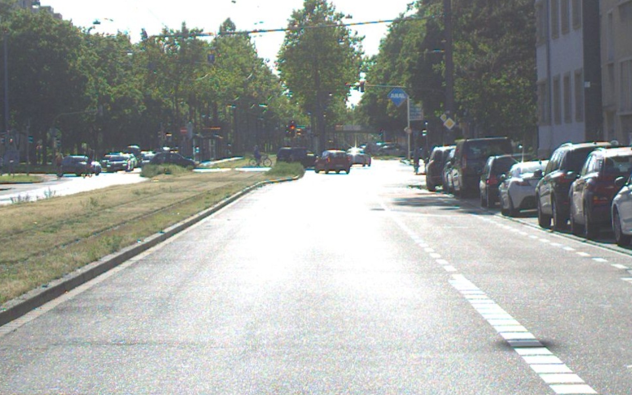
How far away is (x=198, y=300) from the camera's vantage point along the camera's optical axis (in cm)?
2274

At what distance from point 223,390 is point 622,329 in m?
5.37

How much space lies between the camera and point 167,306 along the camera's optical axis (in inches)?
860

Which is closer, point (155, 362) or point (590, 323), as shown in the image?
point (155, 362)

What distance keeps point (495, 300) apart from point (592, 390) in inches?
320

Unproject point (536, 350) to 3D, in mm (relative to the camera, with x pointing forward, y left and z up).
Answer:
(17133, -1677, -1156)

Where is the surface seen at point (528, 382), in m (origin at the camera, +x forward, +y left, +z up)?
(14.69, -1.39, -1.20)

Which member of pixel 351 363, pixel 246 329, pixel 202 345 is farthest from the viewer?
pixel 246 329

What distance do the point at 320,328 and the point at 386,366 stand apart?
10.4 feet

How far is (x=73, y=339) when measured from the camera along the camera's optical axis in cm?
1826

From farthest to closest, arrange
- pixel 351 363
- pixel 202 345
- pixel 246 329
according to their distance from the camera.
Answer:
pixel 246 329, pixel 202 345, pixel 351 363

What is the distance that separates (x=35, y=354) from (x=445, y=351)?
123 inches

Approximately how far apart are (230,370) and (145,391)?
1636 millimetres

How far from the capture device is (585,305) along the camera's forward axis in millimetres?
21273

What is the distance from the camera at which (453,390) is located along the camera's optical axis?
14281mm

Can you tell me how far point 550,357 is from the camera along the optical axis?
648 inches

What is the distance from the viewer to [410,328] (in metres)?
18.9

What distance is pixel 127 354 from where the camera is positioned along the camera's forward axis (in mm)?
17084

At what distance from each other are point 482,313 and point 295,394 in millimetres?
6682

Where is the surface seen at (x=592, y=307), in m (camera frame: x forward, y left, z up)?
(21.47, -2.64, -1.04)

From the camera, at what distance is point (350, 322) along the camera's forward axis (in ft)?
65.1

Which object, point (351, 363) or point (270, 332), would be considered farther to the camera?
point (270, 332)
